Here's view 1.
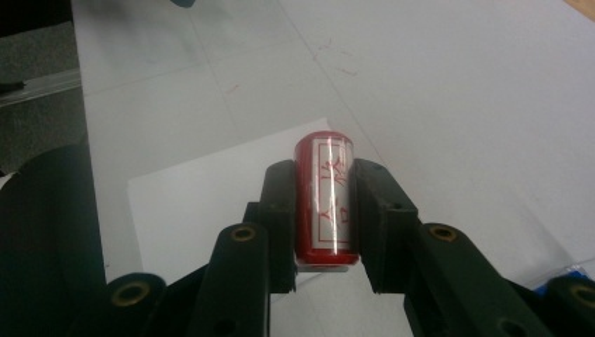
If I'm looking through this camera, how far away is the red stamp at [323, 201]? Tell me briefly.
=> 9.0cm or so.
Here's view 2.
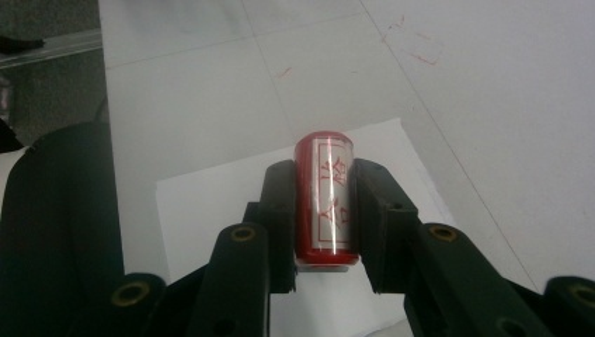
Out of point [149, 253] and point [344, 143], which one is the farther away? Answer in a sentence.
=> Point [149, 253] is the farther one.
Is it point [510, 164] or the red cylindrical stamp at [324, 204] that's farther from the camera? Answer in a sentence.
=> The farther one is point [510, 164].
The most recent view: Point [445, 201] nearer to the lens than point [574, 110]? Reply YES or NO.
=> YES
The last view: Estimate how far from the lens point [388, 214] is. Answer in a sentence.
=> I'd say 7.3cm.
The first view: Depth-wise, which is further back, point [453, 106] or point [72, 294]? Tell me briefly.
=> Point [453, 106], by depth.
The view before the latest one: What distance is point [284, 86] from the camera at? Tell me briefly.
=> Maybe 26.4cm.
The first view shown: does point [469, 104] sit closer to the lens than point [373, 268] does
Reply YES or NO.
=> NO
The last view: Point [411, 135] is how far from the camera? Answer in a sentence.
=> Its depth is about 19.5cm.
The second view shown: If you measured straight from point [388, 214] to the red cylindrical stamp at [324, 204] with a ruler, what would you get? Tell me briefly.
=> roughly 2.2cm
